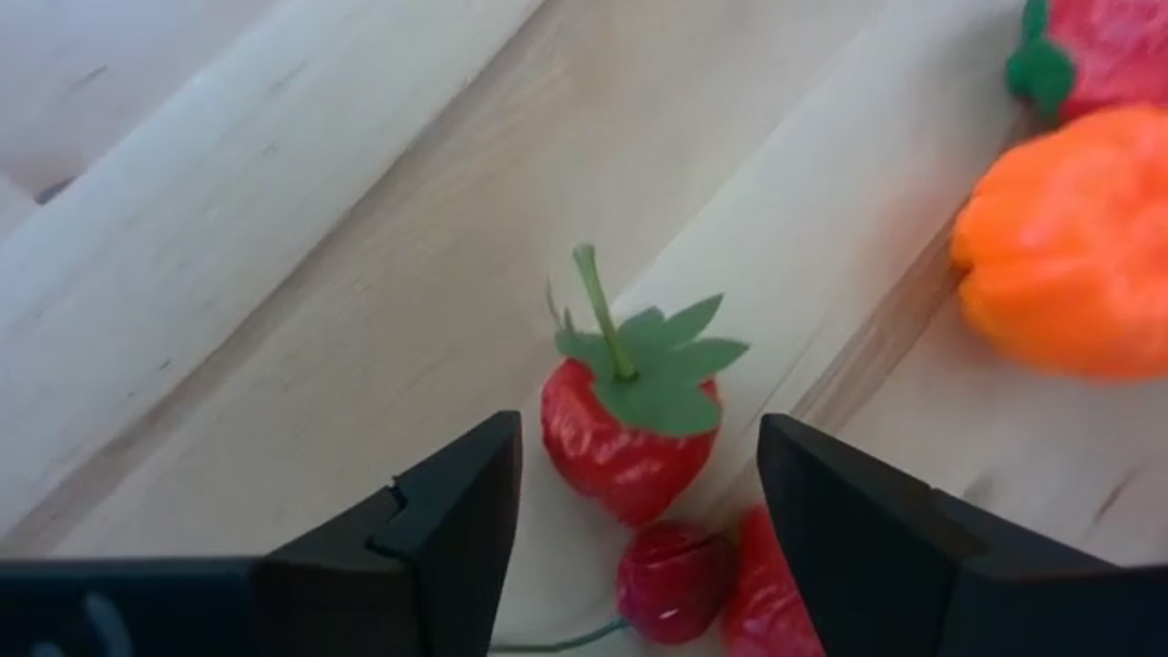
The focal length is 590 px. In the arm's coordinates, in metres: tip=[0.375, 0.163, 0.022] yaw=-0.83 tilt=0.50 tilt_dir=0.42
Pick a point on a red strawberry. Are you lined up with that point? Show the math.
Red strawberry: at (628, 435)
Where the gripper would land: (643, 437)
Gap right in the picture ≈ -0.004 m
Gap up in the picture ≈ 0.001 m
Picture right, in the arm's axes = (cos(yaw), sin(yaw)) = (cos(-0.83), sin(-0.83)) = (0.675, -0.738)
Picture up, in the arm's axes = (-sin(yaw), cos(yaw)) = (0.738, 0.675)
Move = gap right × picture right + gap up × picture up = -0.004 × (0.675, -0.738) + 0.001 × (0.738, 0.675) = (-0.002, 0.004) m
Goal = tip + move = (0.375, 0.163) + (-0.002, 0.004) = (0.373, 0.167) m
Length of the move = √((-0.002)² + 0.004²) = 0.004 m
Lined up (within 0.02 m)? 0.004 < 0.02, so yes
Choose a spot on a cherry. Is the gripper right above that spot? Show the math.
Cherry: at (667, 583)
Where the gripper would land: (643, 437)
Gap right in the picture ≈ 0.003 m
Gap up in the picture ≈ -0.025 m
Picture right, in the arm's axes = (cos(yaw), sin(yaw)) = (cos(-0.83), sin(-0.83)) = (0.675, -0.738)
Picture up, in the arm's axes = (-sin(yaw), cos(yaw)) = (0.738, 0.675)
Move = gap right × picture right + gap up × picture up = 0.003 × (0.675, -0.738) + (-0.025) × (0.738, 0.675) = (-0.016, -0.019) m
Goal = tip + move = (0.375, 0.163) + (-0.016, -0.019) = (0.359, 0.144) m
Length of the move = √((-0.016)² + (-0.019)²) = 0.025 m
Lined up (within 0.02 m)? 0.025 ≥ 0.02, so no
